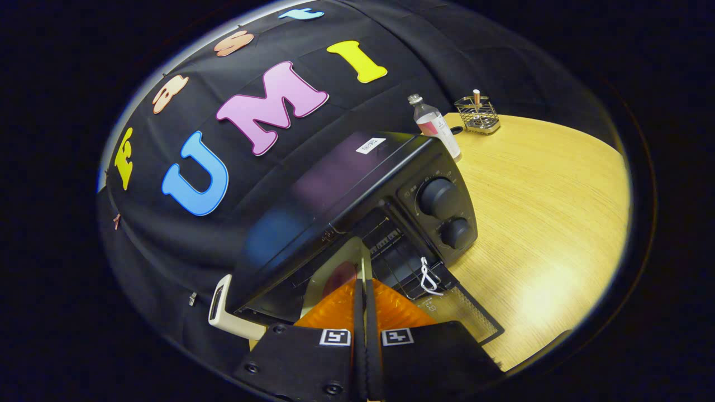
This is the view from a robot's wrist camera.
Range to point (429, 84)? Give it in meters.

Depth: 0.68 meters.

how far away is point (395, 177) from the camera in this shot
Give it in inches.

Roughly 5 inches.

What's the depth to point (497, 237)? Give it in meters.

Around 0.22 meters.

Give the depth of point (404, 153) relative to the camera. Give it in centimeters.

Its depth is about 13 centimeters.

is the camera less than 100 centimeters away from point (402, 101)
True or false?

true

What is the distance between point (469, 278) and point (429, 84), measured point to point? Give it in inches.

Approximately 39 inches.

